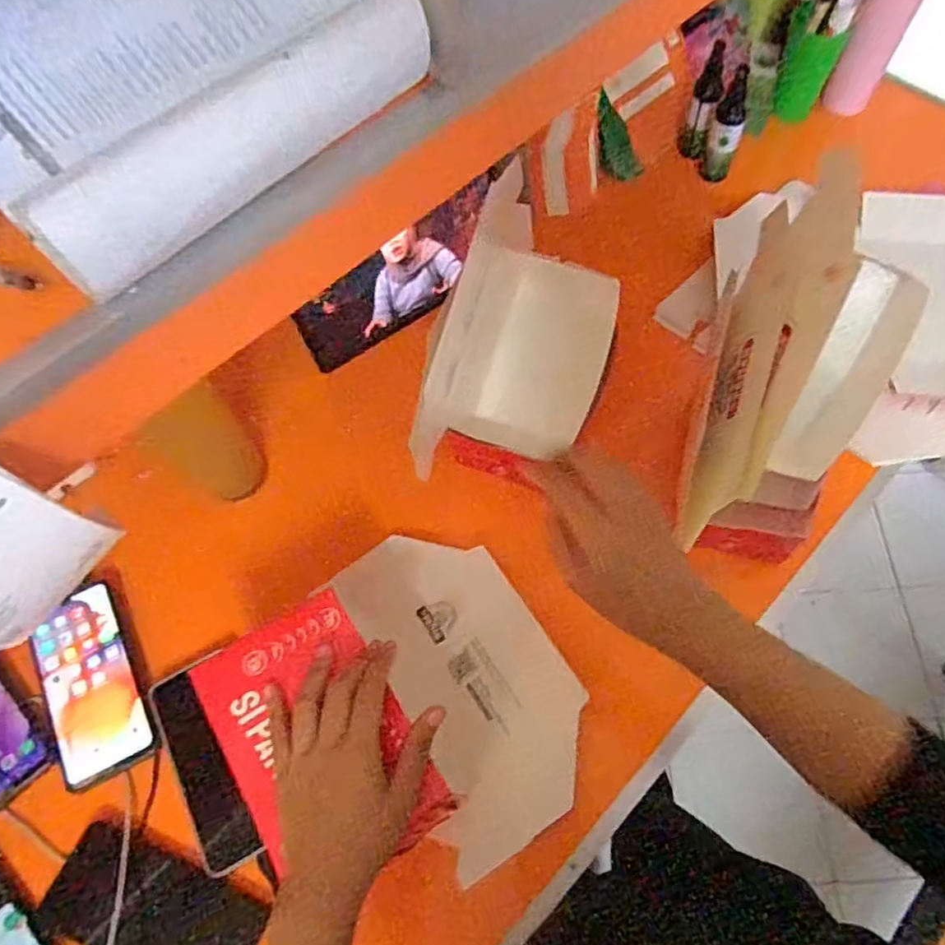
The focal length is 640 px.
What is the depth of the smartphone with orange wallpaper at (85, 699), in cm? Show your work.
Edges: (69, 598), (117, 772)
Physical span ≈ 15.9 cm
Apparent span = √((117 - 69)² + (772 - 598)²) = 180 px
Depth = focal length × physical span / apparent span = 640 × 15.9 / 180 = 56.5 cm
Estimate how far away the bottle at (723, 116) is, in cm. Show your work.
Edges: (747, 66), (708, 182)
Physical span ≈ 14.7 cm
Apparent span = √((747 - 708)² + (182 - 66)²) = 122 px
Depth = focal length × physical span / apparent span = 640 × 14.7 / 122 = 77.1 cm
